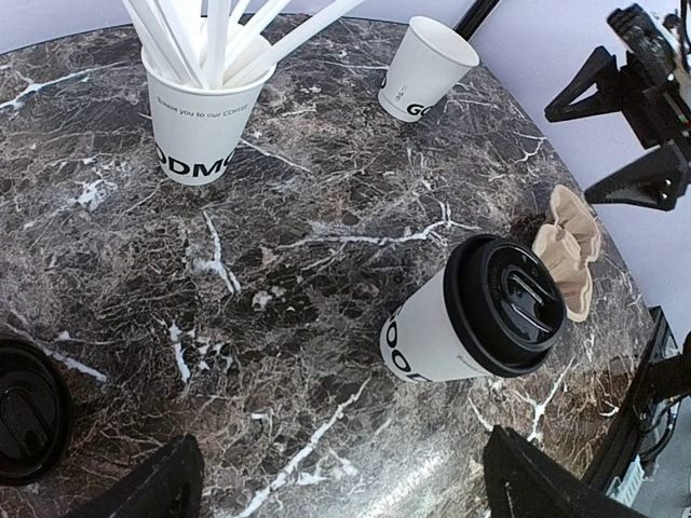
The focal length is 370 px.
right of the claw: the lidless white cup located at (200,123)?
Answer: No.
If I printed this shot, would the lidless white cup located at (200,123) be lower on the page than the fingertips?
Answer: No.
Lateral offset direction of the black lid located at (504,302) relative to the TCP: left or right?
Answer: Pretty sure it's right.
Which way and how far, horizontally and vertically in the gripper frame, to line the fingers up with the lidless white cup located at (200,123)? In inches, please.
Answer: You'd move 3.5 in left and 3.1 in up.
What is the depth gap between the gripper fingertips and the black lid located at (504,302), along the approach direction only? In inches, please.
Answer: About 3.7 in.
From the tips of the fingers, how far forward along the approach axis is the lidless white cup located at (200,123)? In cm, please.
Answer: 16.4 cm or so.
